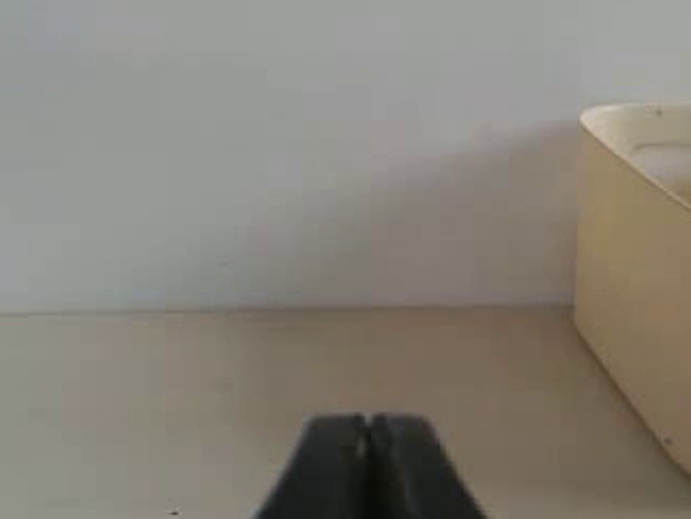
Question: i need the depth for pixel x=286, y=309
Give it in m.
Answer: Looks like 0.701 metres.

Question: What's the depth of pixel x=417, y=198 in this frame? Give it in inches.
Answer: Close to 26.5 inches.

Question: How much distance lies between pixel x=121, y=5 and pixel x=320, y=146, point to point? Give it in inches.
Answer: I get 5.7 inches.

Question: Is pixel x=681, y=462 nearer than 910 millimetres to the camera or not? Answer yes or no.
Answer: yes

